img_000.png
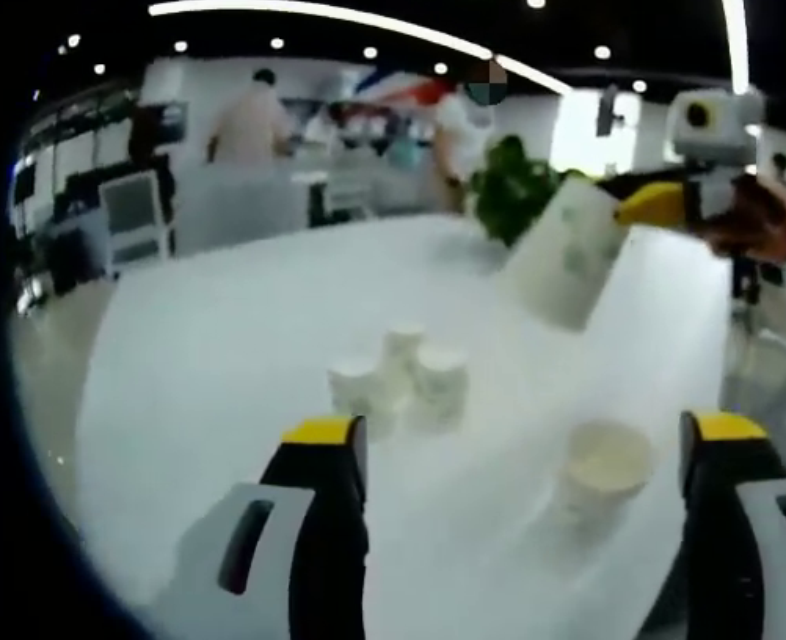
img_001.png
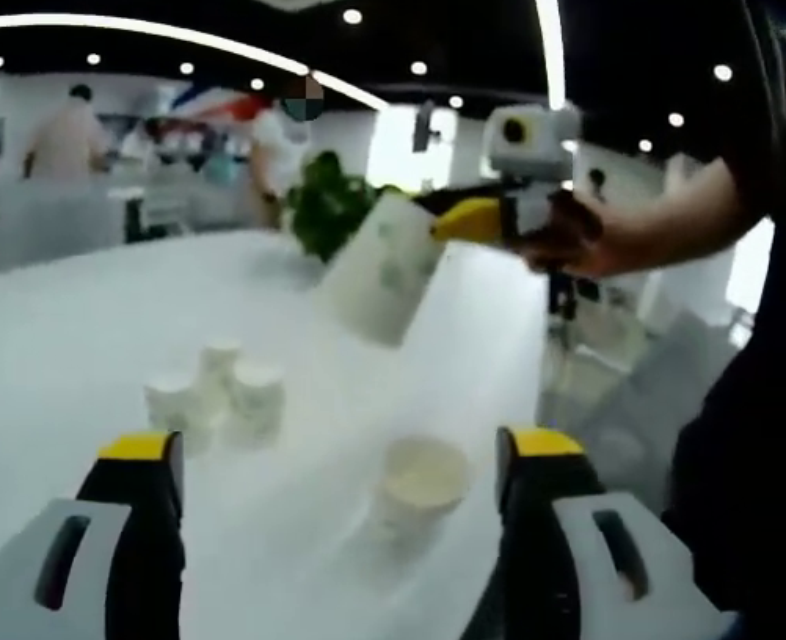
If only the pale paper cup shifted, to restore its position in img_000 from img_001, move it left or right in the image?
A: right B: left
A

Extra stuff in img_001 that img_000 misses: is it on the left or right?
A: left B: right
B

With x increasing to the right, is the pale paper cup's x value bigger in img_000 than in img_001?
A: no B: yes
B

